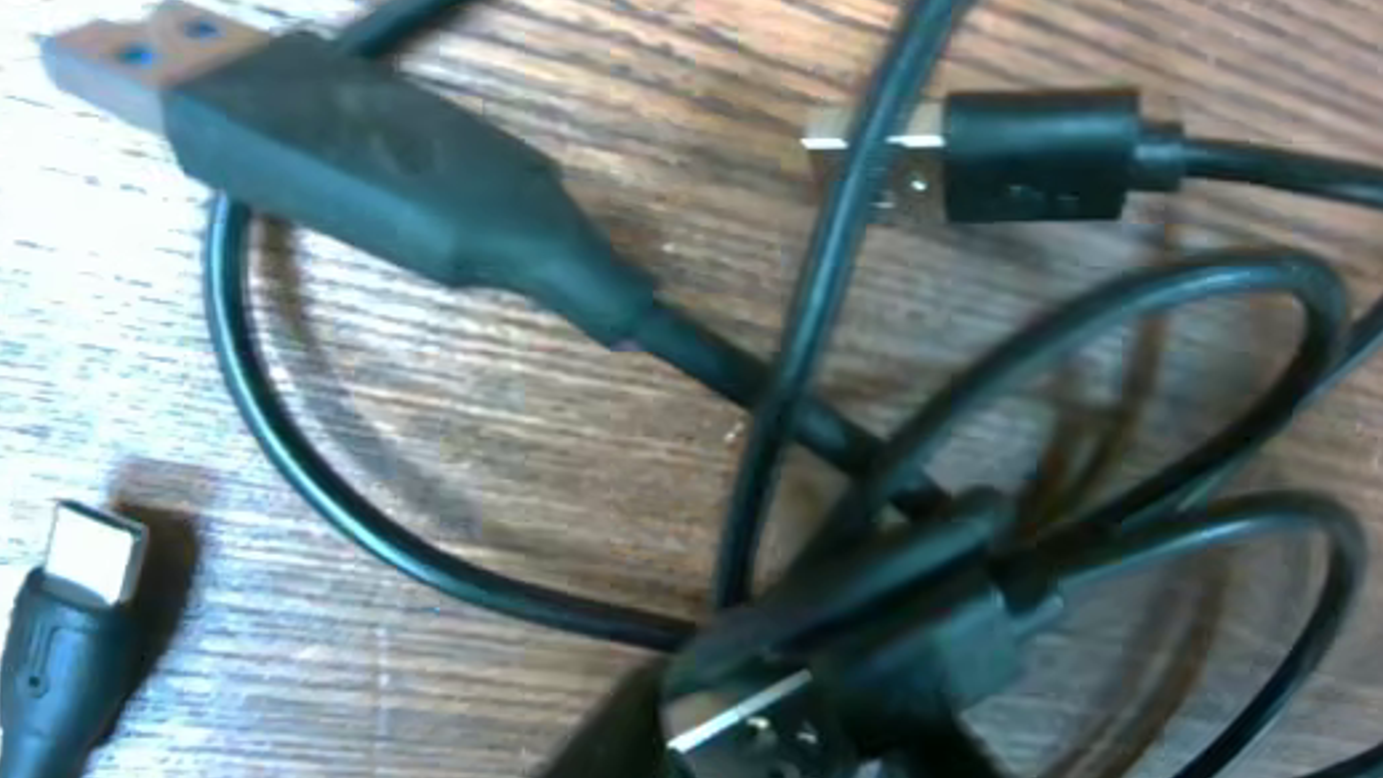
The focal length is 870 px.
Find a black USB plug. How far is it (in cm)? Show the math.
Position in the image: (305, 129)
Edges: (76, 29), (653, 285)
Apparent size = √((653 − 76)² + (285 − 29)²) = 631 px
True size ≈ 5.3 cm
Depth = focal length × true size / apparent size = 870 × 5.3 / 631 = 7.3 cm
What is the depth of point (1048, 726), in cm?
11.2
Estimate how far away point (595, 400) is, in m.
0.091
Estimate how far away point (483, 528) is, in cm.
9.1
